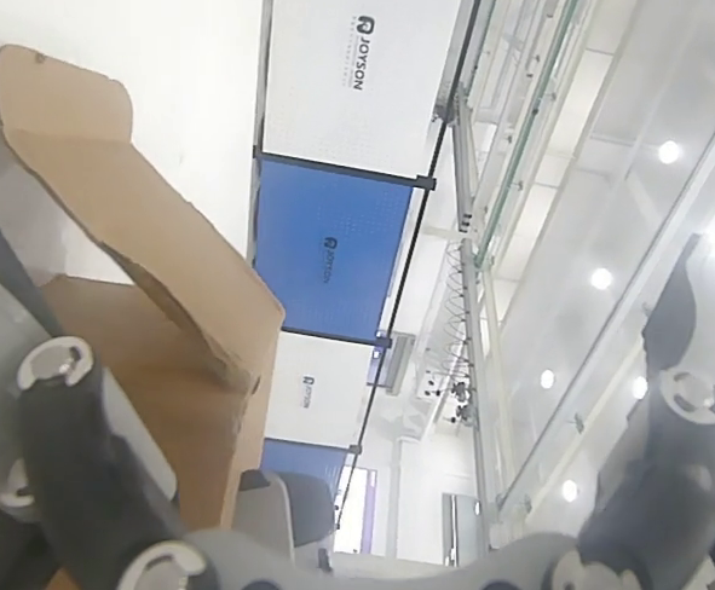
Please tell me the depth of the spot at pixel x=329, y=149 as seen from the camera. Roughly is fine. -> It's about 132 in away.
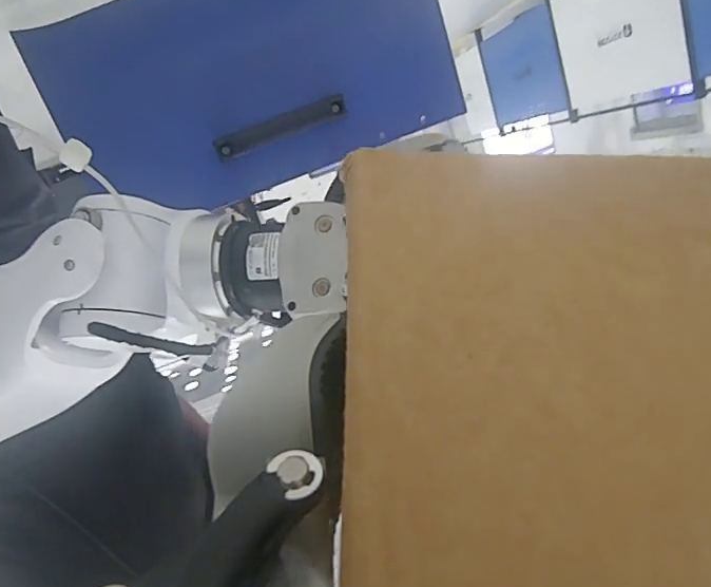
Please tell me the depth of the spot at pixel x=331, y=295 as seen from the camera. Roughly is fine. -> It's about 12 in away.
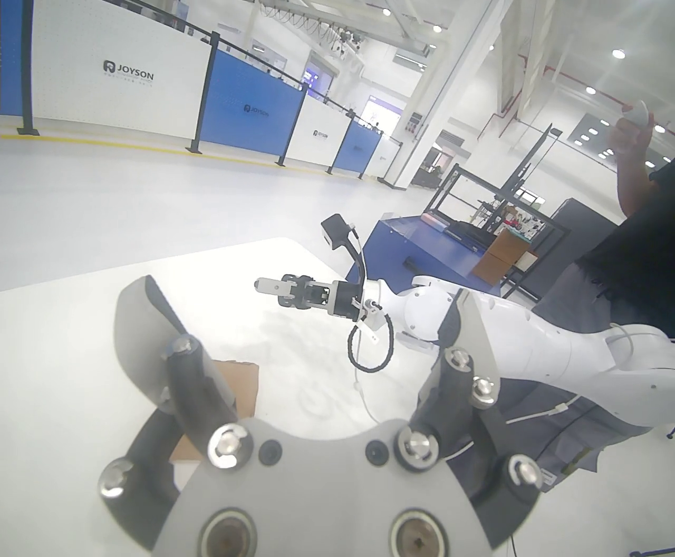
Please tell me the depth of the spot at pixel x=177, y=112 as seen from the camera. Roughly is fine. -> It's about 99 in away.
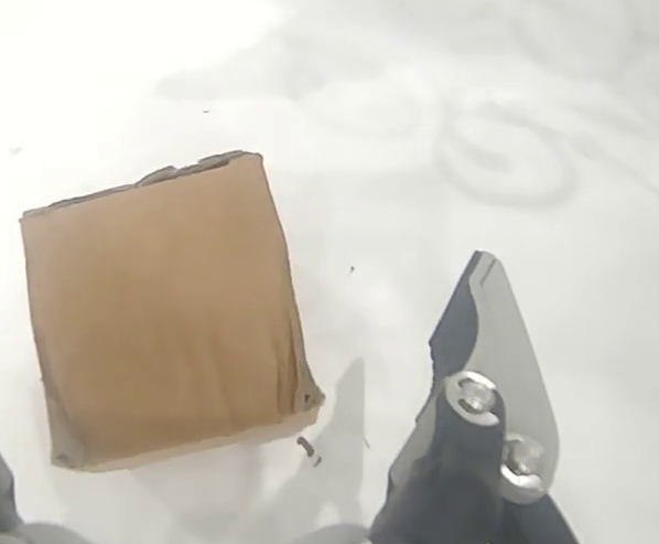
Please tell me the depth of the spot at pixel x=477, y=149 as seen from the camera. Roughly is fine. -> It's about 11 in away.
